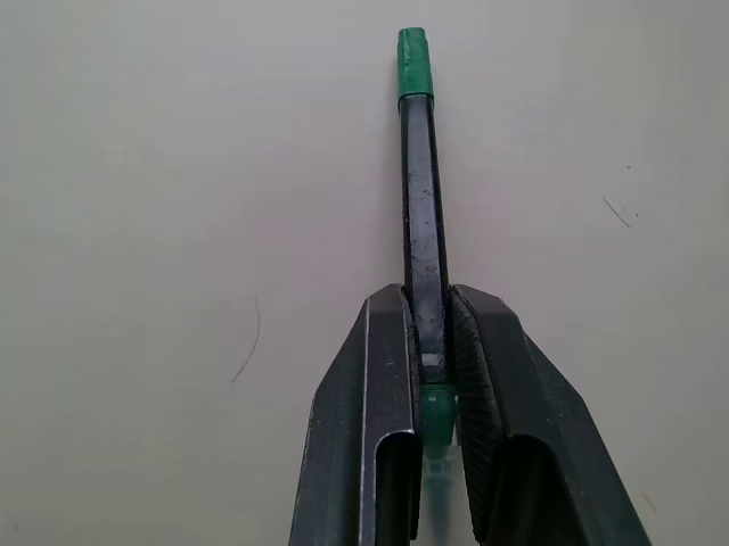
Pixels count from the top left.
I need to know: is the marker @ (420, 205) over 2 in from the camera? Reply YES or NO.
YES.

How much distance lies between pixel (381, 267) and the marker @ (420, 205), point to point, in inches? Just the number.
0.8

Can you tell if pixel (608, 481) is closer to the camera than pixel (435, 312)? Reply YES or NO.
YES.

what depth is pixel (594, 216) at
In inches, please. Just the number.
4.6

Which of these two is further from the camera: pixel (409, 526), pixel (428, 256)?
pixel (428, 256)

